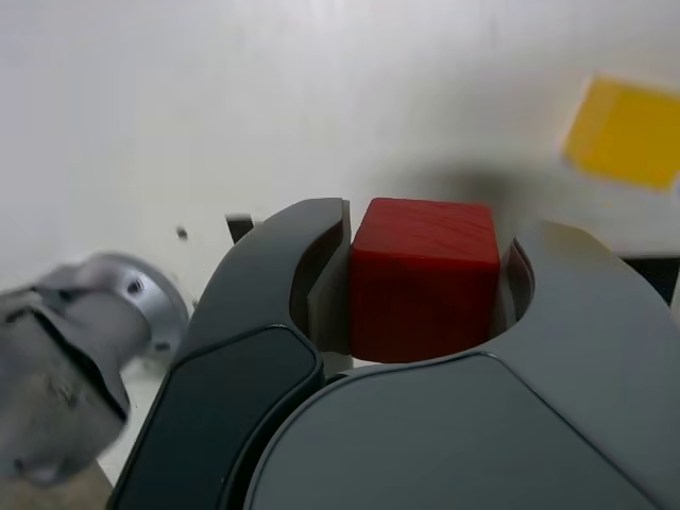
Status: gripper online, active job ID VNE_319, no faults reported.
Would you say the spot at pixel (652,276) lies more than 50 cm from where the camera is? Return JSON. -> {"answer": false}
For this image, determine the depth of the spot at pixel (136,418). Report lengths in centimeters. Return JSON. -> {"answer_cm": 43.7}
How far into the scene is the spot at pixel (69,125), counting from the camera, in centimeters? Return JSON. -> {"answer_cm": 28.2}
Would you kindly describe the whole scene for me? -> A grey gripper is holding a red block above a pale, whitish surface. A yellow block is partly in view on the right, and a blurry silver-grey metal part with a round flange is on the left.
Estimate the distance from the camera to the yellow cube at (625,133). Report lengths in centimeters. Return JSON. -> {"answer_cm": 18.6}
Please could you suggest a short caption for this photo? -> Gripper holding a red block
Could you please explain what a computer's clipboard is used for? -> It temporarily stores copied or cut content so that it can be pasted somewhere else.
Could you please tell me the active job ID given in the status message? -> VNE_319
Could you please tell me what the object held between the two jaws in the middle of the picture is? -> It is a red block shaped like a cube.
